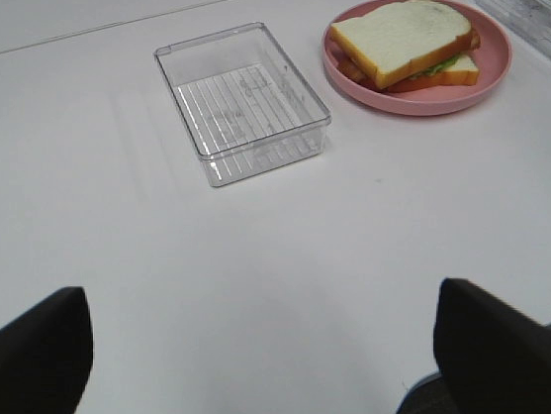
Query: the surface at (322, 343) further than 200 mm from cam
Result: yes
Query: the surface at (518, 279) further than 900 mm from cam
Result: no
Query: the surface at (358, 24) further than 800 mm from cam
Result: no
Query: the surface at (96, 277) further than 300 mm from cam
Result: yes
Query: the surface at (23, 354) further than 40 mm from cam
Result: yes
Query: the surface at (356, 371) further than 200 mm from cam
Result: yes
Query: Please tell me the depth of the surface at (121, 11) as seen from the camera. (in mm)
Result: approximately 689 mm
